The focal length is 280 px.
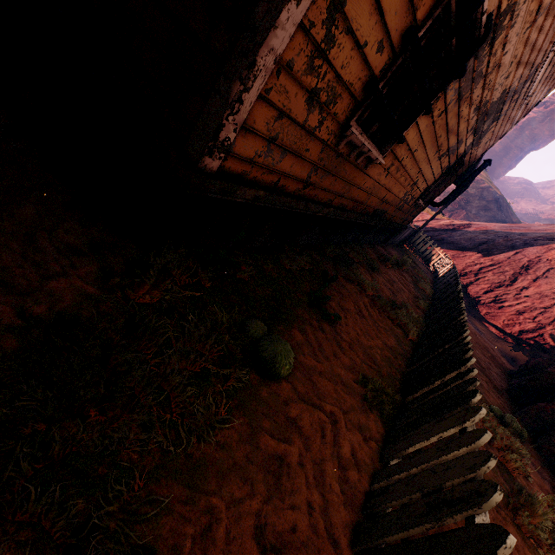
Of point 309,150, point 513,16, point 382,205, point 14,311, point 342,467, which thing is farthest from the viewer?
point 382,205

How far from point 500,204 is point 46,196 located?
165 feet

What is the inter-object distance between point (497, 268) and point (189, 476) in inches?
680

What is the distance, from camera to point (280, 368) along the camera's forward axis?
2.26m

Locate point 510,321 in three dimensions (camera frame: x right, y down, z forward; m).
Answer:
(9.79, 1.84, 11.67)

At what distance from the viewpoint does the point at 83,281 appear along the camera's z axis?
1.97 metres

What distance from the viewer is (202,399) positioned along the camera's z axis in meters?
1.92

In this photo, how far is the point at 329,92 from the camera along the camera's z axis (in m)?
2.18

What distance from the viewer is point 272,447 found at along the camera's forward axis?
1.99m

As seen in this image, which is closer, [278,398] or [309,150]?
[278,398]

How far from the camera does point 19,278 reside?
173 centimetres

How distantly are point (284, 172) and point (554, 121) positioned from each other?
87.5 m

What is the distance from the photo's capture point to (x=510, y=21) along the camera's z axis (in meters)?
3.16

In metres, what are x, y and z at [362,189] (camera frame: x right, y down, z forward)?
(1.34, -1.38, 4.35)

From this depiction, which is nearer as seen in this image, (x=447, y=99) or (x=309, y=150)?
(x=309, y=150)

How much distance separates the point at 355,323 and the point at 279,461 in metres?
2.58

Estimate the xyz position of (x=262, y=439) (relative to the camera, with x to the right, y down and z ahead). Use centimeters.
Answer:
(-11, 115, 198)

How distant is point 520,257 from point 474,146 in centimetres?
1061

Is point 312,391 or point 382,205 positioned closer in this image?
point 312,391

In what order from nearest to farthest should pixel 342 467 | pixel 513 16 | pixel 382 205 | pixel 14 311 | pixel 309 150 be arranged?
pixel 14 311 < pixel 342 467 < pixel 309 150 < pixel 513 16 < pixel 382 205

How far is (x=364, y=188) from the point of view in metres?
4.37

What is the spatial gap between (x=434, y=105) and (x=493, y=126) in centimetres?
481

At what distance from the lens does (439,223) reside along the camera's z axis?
21.5m
